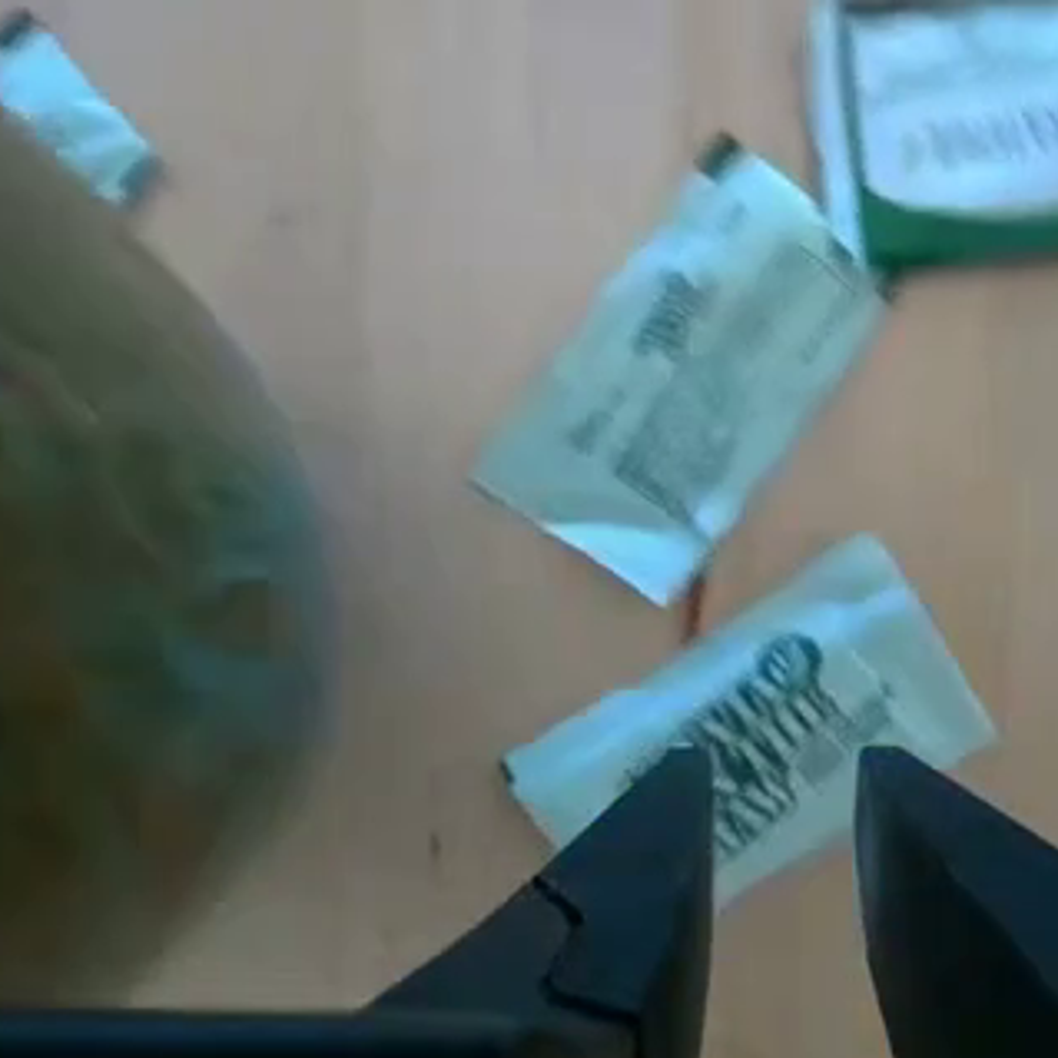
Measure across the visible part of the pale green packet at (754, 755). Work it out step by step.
Actual size ≈ 3.3 cm
Opposite edges: (687, 650), (817, 854)
Size in pixels = sqrt((817 - 687)^2 + (854 - 650)^2) = 242 px
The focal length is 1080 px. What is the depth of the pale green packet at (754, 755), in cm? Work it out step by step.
Depth = focal length * actual size / size in pixels = 1080 * 3.3 / 242 = 14.7 cm
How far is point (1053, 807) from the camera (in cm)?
14.7
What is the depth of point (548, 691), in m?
0.151
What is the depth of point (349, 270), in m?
0.157
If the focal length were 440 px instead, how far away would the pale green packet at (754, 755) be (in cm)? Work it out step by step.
Depth = focal length * actual size / size in pixels = 440 * 3.3 / 242 = 6.0 cm
